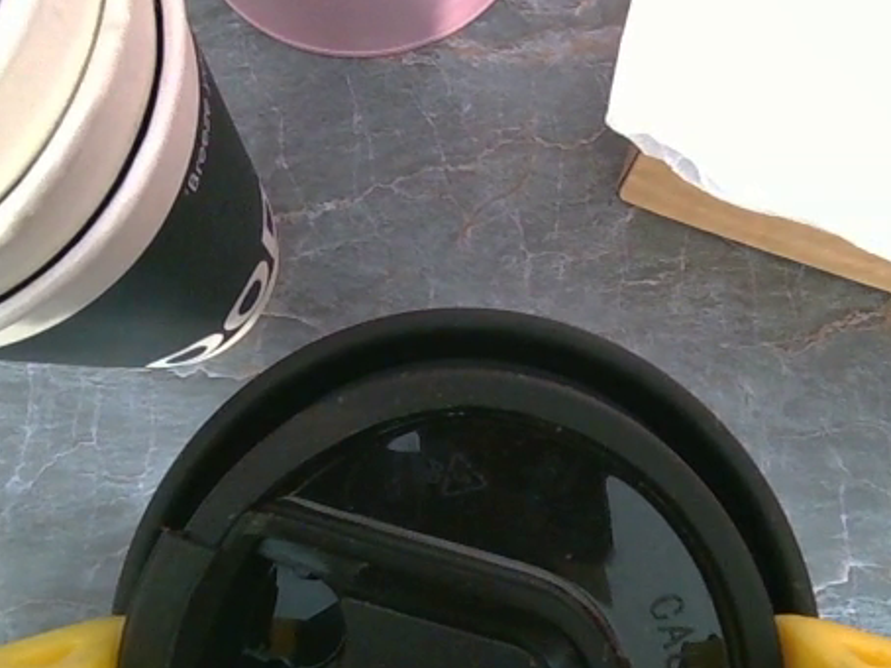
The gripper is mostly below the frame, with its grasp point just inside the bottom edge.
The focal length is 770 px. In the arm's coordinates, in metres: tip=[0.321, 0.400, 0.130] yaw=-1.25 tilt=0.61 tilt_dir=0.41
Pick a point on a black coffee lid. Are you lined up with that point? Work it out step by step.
Black coffee lid: at (468, 570)
Going straight down, the gripper lands at: (458, 655)
Gap right in the picture: about 0.002 m
Gap up in the picture: about 0.011 m
Picture right, in the arm's axes = (cos(yaw), sin(yaw)) = (cos(-1.25), sin(-1.25)) = (0.315, -0.949)
Picture up, in the arm's axes = (-sin(yaw), cos(yaw)) = (0.949, 0.315)
Move = gap right * picture right + gap up * picture up = 0.002 * (0.315, -0.949) + 0.011 * (0.949, 0.315) = (0.011, 0.002) m
Target = tip + move = (0.321, 0.400) + (0.011, 0.002) = (0.332, 0.402) m
Length of the move = sqrt(0.011^2 + 0.002^2) = 0.011 m
Lined up (within 0.02 m)? 0.011 < 0.02, so yes
